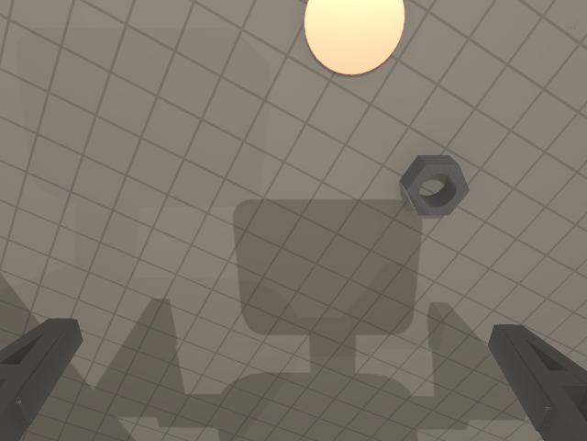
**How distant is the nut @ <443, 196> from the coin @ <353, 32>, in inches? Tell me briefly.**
The 3D distance between the coin @ <353, 32> and the nut @ <443, 196> comes to 2.1in.

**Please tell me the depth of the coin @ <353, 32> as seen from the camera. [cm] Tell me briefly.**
The coin @ <353, 32> appears at a camera distance of 10.8cm.

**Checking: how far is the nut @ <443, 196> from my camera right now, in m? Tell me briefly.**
Along the camera's viewing axis, the nut @ <443, 196> is 0.127m out.

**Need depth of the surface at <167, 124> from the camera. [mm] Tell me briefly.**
Seen from the camera, the surface at <167, 124> lies at a depth of 120mm.

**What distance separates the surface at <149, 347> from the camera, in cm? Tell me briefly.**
In camera coordinates, the surface at <149, 347> has a depth of 15.9cm.

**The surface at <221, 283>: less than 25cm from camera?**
yes

